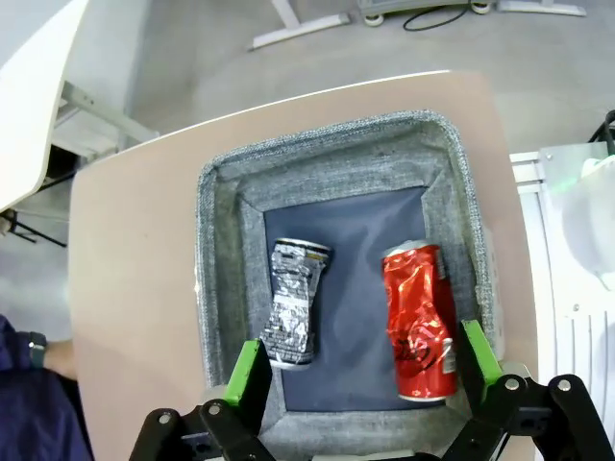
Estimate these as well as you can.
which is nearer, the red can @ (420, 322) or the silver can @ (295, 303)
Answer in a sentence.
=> Of the two, the red can @ (420, 322) and the silver can @ (295, 303), the one nearest the camera is the red can.
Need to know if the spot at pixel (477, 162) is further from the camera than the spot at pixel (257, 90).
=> no
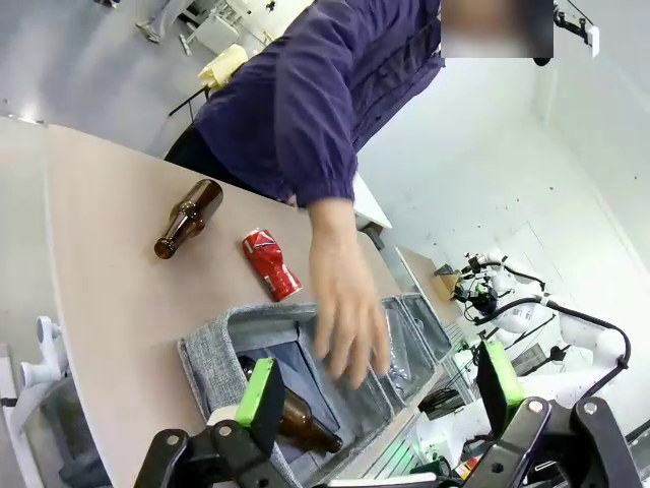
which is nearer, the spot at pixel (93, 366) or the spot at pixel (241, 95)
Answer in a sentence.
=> Of the two, the spot at pixel (93, 366) and the spot at pixel (241, 95), the one nearest the camera is the spot at pixel (93, 366).
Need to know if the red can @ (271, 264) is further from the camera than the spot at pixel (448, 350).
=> no
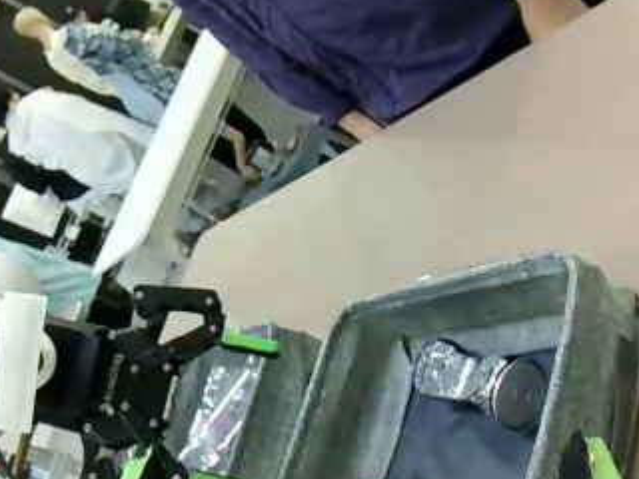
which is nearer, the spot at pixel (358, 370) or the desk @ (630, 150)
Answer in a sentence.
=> Of the two, the spot at pixel (358, 370) and the desk @ (630, 150), the one nearest the camera is the desk @ (630, 150).
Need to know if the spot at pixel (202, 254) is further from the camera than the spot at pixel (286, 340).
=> yes
